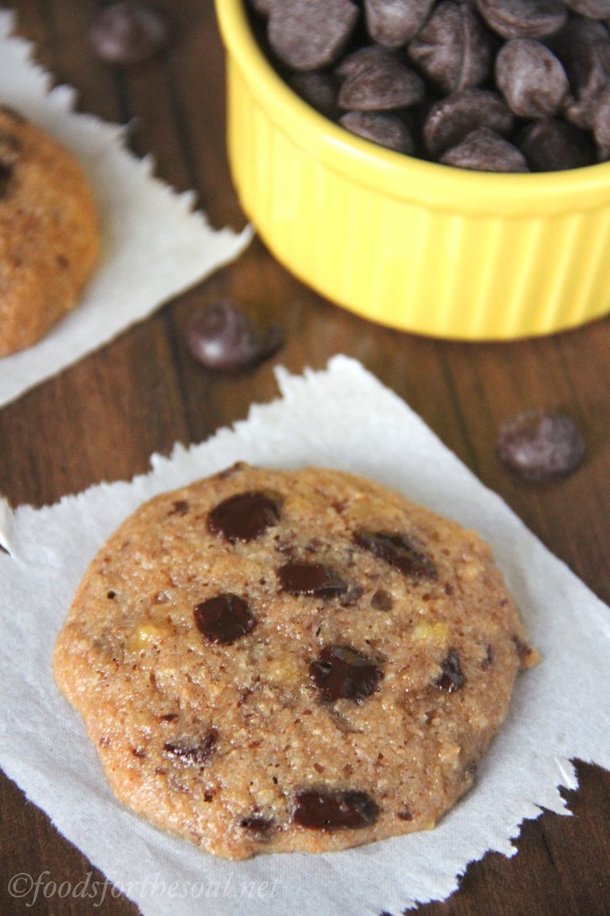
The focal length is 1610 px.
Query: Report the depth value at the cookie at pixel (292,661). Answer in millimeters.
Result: 212 millimeters
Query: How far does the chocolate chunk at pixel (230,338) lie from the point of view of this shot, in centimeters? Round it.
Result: 25 centimeters
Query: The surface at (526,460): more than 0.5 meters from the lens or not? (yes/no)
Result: No
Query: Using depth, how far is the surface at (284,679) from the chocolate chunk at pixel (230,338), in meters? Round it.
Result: 0.06 meters
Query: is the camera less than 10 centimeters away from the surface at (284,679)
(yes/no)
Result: No
